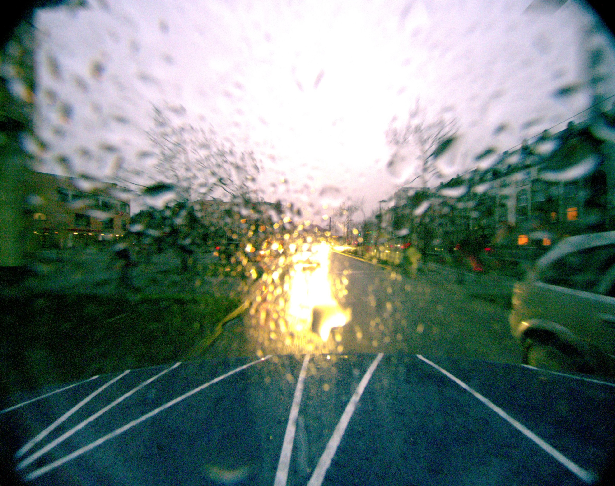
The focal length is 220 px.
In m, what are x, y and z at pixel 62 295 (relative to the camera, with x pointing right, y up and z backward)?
(-7.29, -1.47, -6.39)

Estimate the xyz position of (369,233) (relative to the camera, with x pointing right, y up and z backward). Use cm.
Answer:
(1739, 350, -6168)

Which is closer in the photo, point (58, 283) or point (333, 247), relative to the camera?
point (58, 283)

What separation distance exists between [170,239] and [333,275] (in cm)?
2643

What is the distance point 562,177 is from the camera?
32117 mm

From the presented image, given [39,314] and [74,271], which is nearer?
[39,314]

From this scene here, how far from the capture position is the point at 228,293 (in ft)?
24.0

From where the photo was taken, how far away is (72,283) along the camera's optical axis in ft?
26.5

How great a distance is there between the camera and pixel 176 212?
2752 cm

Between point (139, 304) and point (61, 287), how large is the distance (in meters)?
4.71

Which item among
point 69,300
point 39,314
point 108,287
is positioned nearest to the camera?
point 39,314

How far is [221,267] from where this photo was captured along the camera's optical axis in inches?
530

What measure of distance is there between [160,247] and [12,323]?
27.5 meters

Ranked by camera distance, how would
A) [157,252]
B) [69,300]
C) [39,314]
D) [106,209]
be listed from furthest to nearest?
[106,209]
[157,252]
[69,300]
[39,314]

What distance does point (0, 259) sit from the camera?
9.51 metres

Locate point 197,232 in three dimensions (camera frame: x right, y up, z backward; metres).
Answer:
(-18.38, 2.15, -35.73)

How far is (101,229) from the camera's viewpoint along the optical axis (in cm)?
4437

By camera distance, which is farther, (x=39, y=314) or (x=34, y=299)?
(x=34, y=299)

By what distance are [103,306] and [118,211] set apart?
58236 millimetres

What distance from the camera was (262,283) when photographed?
922cm

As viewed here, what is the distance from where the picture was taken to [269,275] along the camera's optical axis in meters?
10.4

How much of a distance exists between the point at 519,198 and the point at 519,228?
17.5 ft

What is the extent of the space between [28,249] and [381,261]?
19.0m
